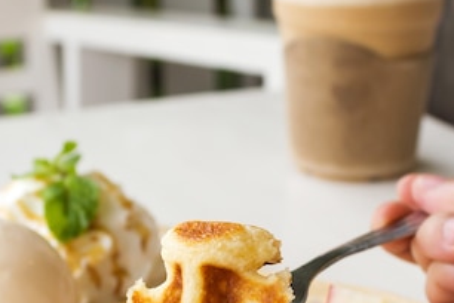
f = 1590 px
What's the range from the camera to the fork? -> That's 53.2 cm.
